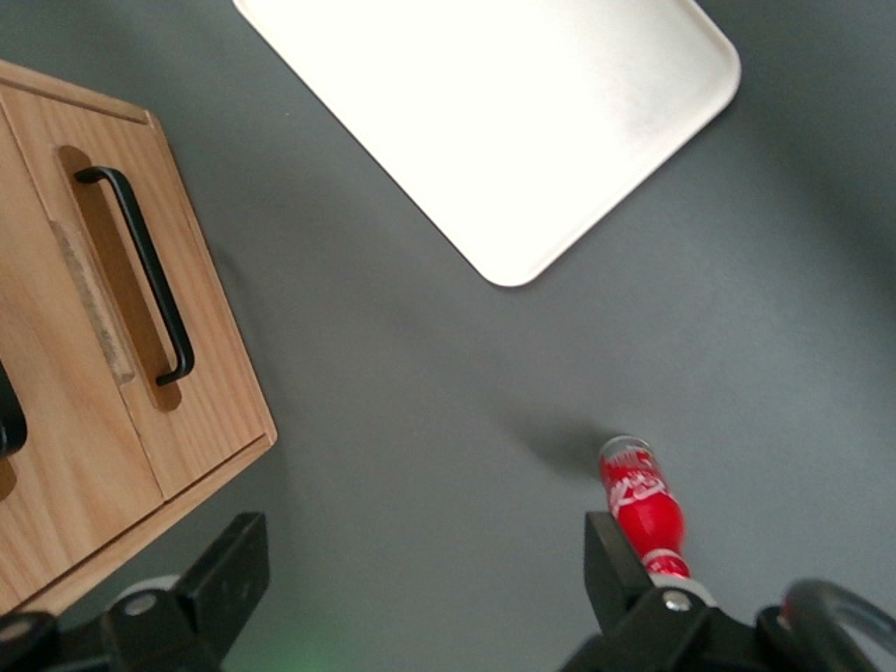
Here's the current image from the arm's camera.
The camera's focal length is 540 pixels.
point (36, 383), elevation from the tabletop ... 9 inches
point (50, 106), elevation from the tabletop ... 5 inches
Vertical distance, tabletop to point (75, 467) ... 9 inches
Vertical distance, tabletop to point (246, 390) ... 1 inch
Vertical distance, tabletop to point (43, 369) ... 9 inches
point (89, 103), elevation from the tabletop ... 3 inches
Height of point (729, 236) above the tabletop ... 0 inches
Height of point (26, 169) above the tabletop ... 7 inches
